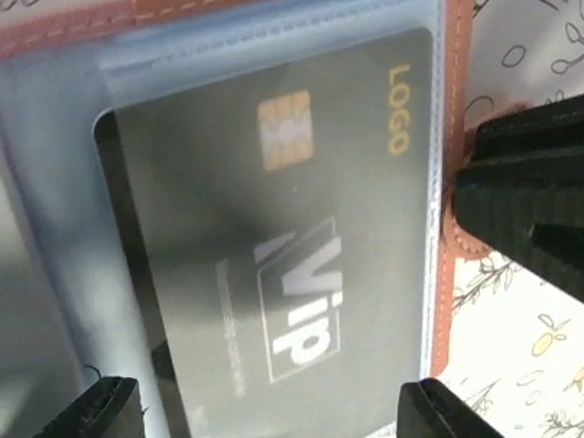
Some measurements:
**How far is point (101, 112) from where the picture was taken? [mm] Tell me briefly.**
The photo places point (101, 112) at a depth of 79 millimeters.

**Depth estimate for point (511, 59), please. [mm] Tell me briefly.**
In camera coordinates, point (511, 59) has a depth of 126 millimeters.

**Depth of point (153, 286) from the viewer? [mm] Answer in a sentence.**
From where the picture was taken, point (153, 286) is about 93 millimeters away.

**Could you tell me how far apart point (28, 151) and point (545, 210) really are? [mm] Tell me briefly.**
The 3D distance between point (28, 151) and point (545, 210) comes to 83 millimeters.

